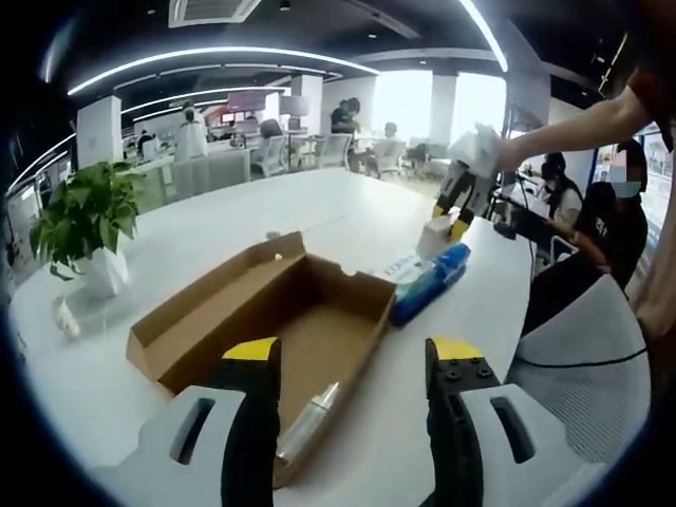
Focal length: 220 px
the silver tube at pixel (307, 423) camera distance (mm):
178
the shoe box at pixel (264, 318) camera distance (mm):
290
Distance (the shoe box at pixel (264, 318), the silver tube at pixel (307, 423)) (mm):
159
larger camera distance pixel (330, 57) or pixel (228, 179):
pixel (330, 57)
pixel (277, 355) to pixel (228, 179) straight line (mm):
1168
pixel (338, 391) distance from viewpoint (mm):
222
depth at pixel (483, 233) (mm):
667
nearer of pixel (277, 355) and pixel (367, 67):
pixel (277, 355)
